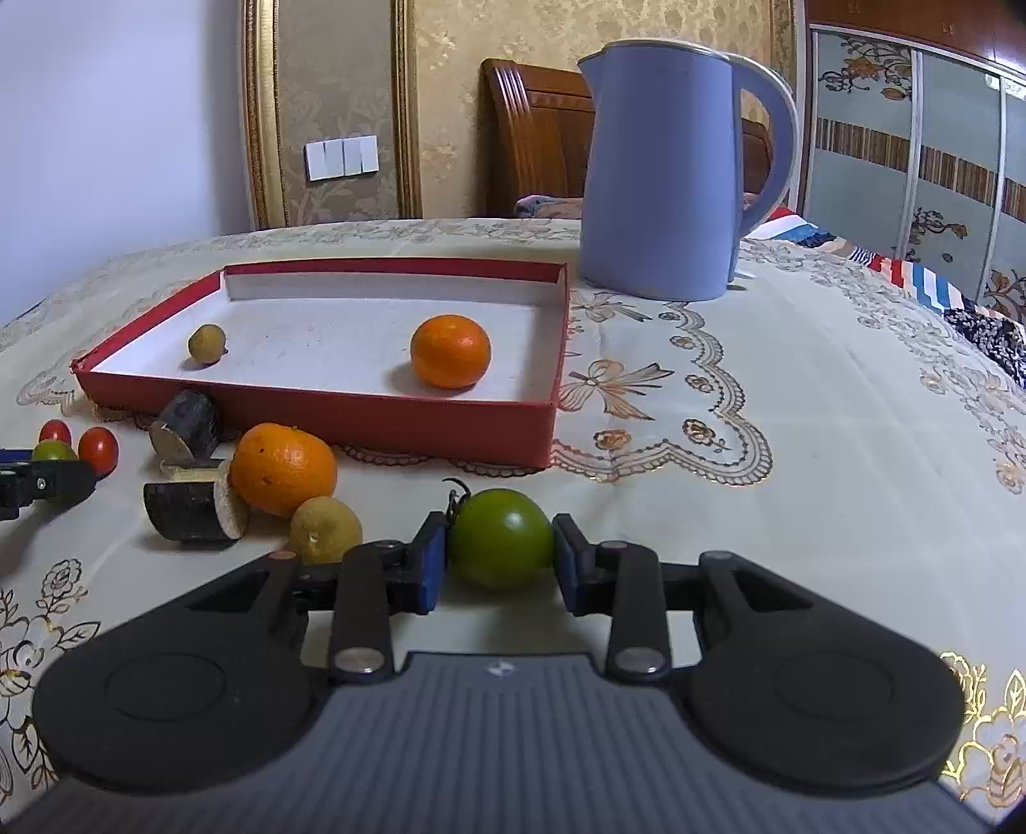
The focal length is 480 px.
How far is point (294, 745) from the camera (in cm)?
3.9
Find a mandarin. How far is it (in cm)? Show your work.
Location: (451, 351)
Edges: (410, 352), (491, 352)
Apparent size = 491 − 410 = 81 px
Physical size ≈ 4.3 cm
Distance from the camera = focal length × physical size ÷ apparent size = 480 × 4.3 ÷ 81 = 25.5 cm
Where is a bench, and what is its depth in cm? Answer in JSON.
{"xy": [802, 488], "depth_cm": 18.7}
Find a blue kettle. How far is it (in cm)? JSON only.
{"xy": [667, 167], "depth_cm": 33.8}
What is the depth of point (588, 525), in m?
0.177
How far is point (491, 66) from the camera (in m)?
1.039
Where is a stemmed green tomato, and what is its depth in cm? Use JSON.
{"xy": [501, 537], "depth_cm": 12.5}
